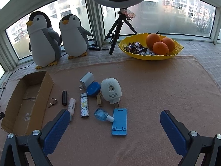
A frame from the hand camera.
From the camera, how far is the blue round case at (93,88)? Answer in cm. 32cm
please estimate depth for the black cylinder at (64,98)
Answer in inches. 12in
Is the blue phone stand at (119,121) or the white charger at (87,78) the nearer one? the blue phone stand
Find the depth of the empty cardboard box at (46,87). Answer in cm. 33cm
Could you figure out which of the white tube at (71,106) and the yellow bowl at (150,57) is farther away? the yellow bowl
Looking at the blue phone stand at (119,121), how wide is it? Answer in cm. 3cm
